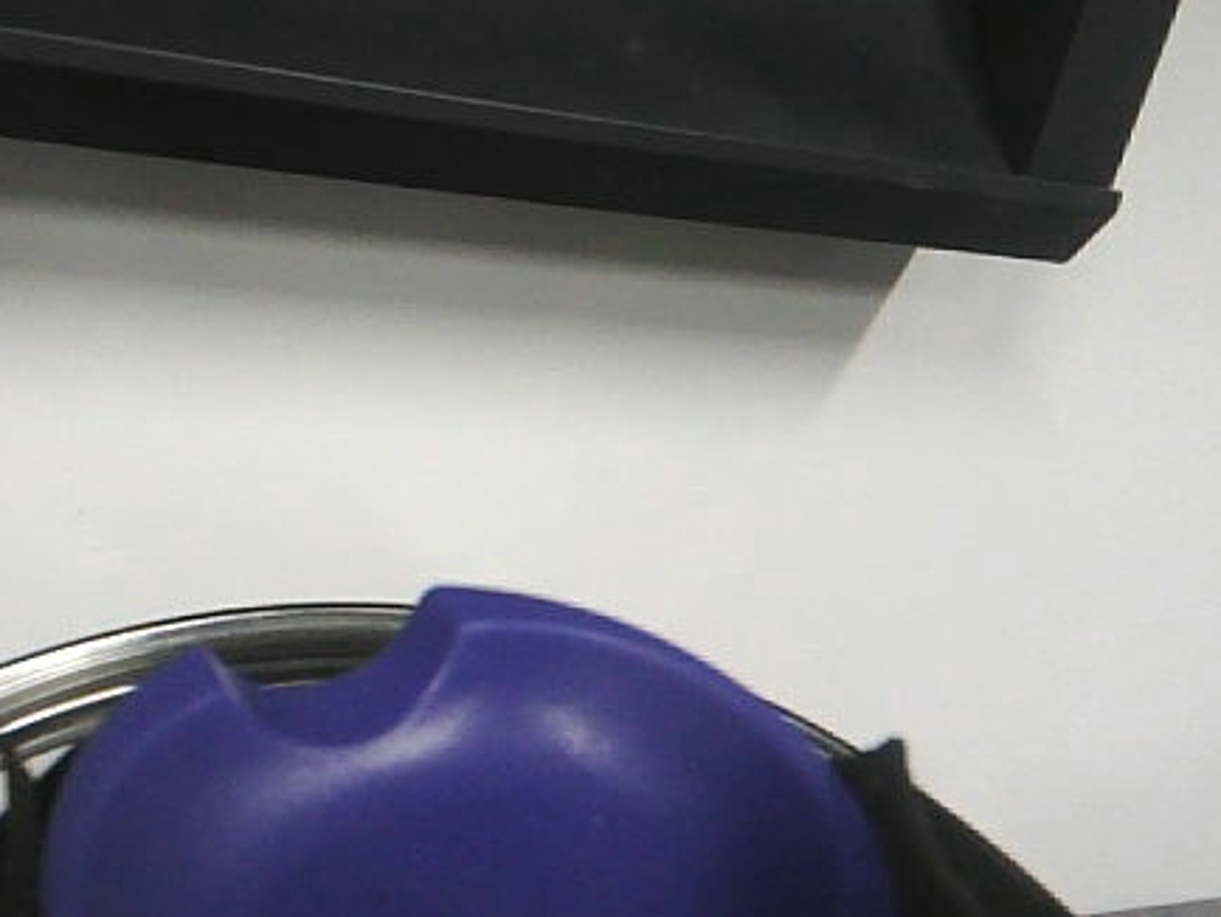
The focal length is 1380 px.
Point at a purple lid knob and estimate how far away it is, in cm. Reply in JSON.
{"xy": [513, 901], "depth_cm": 10.0}
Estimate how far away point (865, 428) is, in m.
0.497
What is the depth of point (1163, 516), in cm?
56.2
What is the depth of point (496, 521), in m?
0.449
